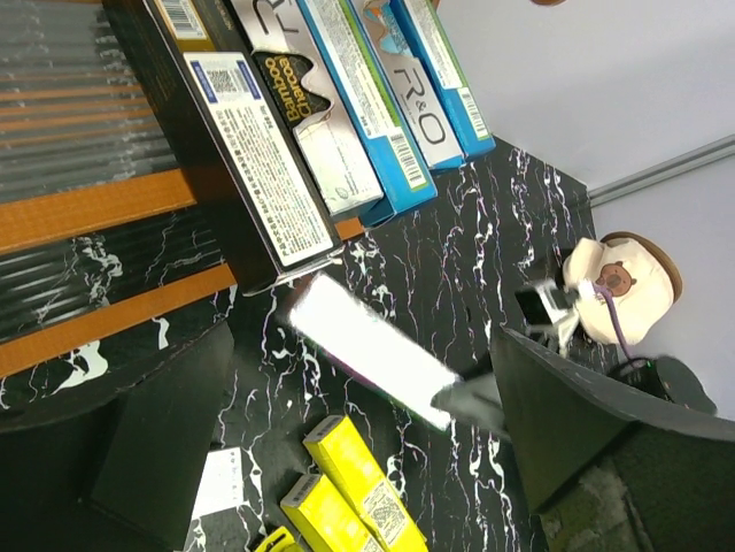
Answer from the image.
viewer distance to the spot at column 485, row 167: 0.731m
closer: the spot at column 447, row 528 or the spot at column 185, row 245: the spot at column 185, row 245
the spot at column 436, row 519 camera range: 0.498m
farther target (the spot at column 546, row 43, the spot at column 117, row 407): the spot at column 546, row 43
the spot at column 546, row 43 distance from the spot at column 485, row 167: 0.201m
distance camera to the spot at column 698, row 74: 0.639m
